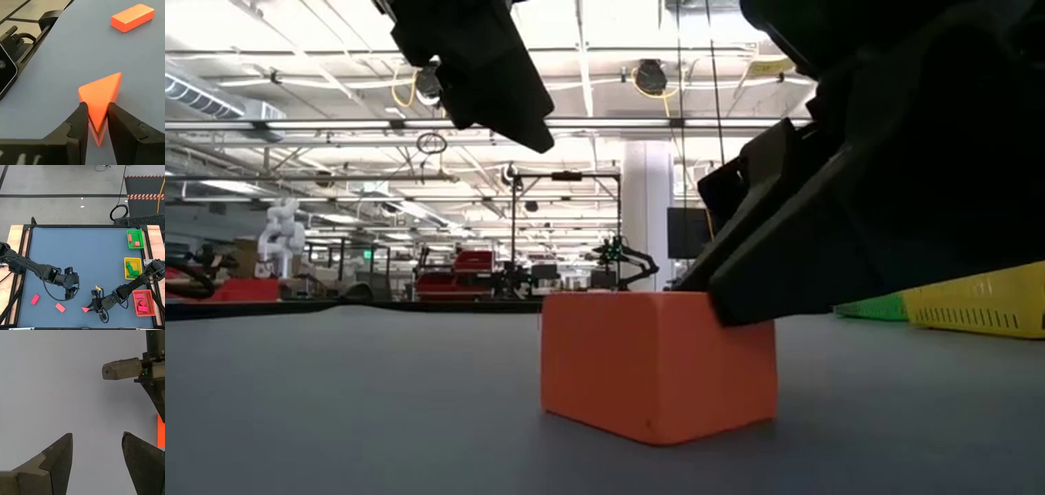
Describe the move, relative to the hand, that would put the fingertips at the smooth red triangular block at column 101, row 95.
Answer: 0.3 cm right, 1.0 cm up, 0.1 cm forward
